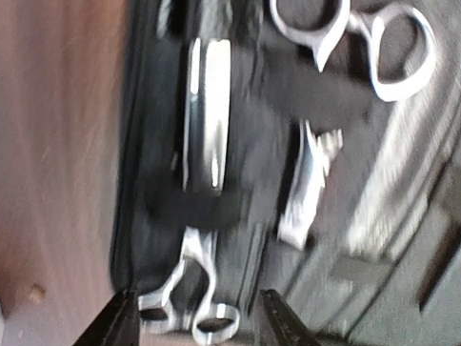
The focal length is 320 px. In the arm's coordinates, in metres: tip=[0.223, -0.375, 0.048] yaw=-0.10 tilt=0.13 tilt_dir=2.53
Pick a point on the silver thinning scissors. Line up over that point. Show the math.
Silver thinning scissors: pixel (369, 25)
Spot straight below the gripper: (205, 254)
Offset right in the image ≈ 0.051 m
Offset up in the image ≈ 0.085 m
Image right, in the arm's axes = (cos(yaw), sin(yaw)) = (cos(-0.10), sin(-0.10)) = (0.995, -0.100)
Image up, in the arm's axes = (-sin(yaw), cos(yaw)) = (0.100, 0.995)
Move = offset right · image right + offset up · image up = 0.051 · (0.995, -0.100) + 0.085 · (0.100, 0.995) = (0.059, 0.079) m
Target = tip + move = (0.223, -0.375) + (0.059, 0.079) = (0.282, -0.296) m
Distance to move = √(0.059² + 0.079²) = 0.099 m
Lined up to begin with (within 0.02 m)? 0.099 ≥ 0.02, so no
